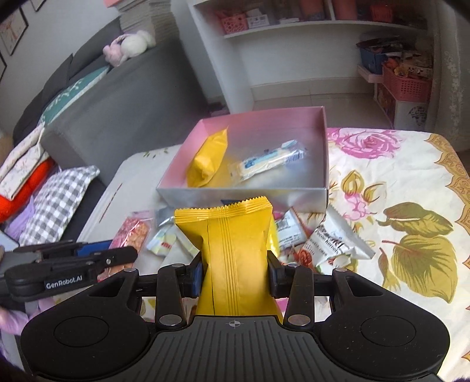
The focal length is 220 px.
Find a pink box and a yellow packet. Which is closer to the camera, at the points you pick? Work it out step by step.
Pink box: pixel (302, 192), depth ≈ 24.3 cm
Yellow packet: pixel (206, 162), depth ≈ 32.4 cm
Compare the depths: 24.3 < 32.4
Answer: pink box
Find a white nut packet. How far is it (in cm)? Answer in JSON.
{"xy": [332, 246], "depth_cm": 19.0}
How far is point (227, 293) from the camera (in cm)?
10.0
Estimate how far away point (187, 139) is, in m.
0.40
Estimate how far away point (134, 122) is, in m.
0.66
